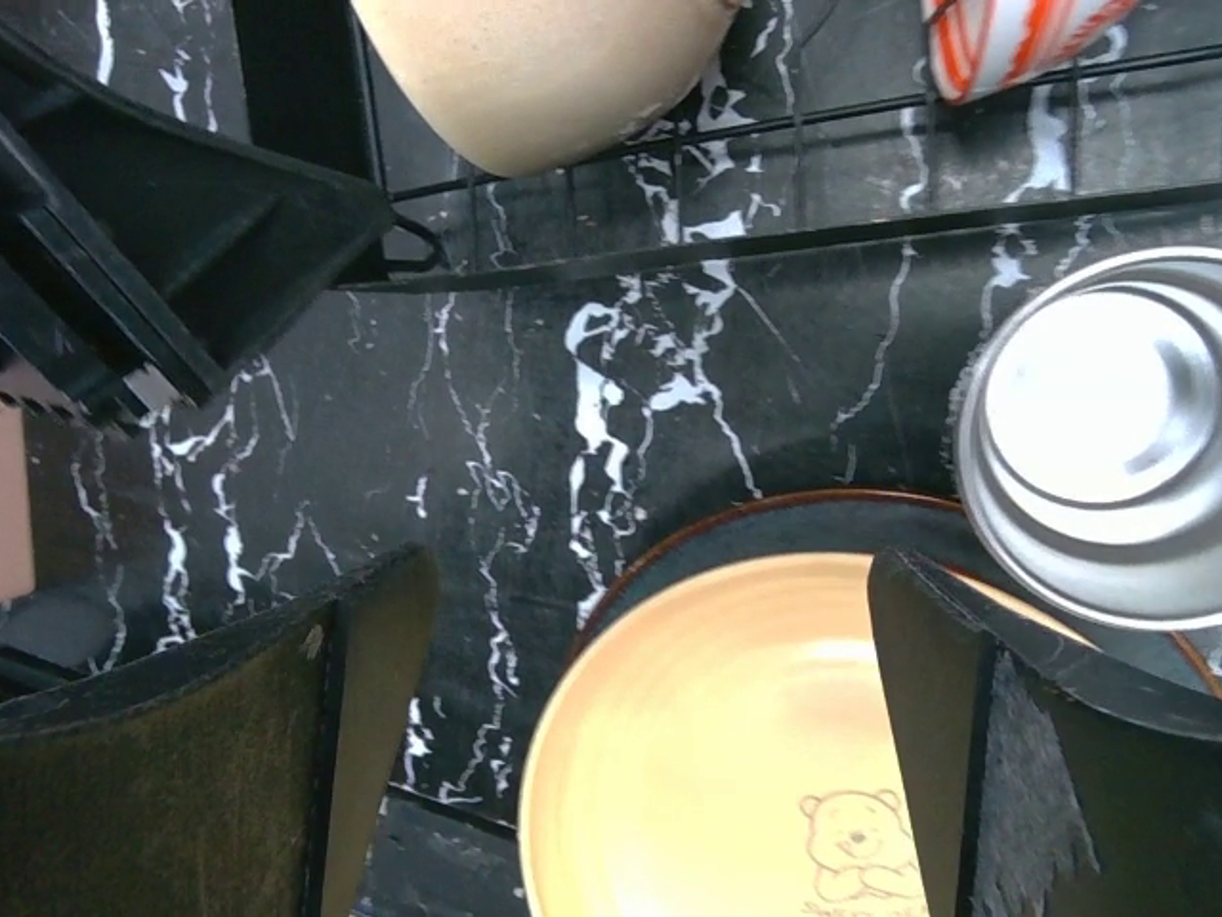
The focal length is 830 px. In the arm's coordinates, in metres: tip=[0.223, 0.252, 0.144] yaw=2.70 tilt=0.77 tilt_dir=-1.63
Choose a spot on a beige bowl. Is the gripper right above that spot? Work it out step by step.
Beige bowl: at (535, 77)
Where the gripper would land: (799, 454)
Offset right in the image ≈ -0.037 m
Offset up in the image ≈ 0.094 m
Image right, in the arm's axes = (cos(yaw), sin(yaw)) = (cos(2.70), sin(2.70)) = (-0.904, 0.427)
Image up, in the arm's axes = (-sin(yaw), cos(yaw)) = (-0.427, -0.904)
Move = offset right × image right + offset up × image up = -0.037 × (-0.904, 0.427) + 0.094 × (-0.427, -0.904) = (-0.007, -0.101) m
Goal = tip + move = (0.223, 0.252) + (-0.007, -0.101) = (0.216, 0.151) m
Distance to move = √((-0.007)² + (-0.101)²) = 0.101 m
Lined up (within 0.02 m)? 0.101 ≥ 0.02, so no
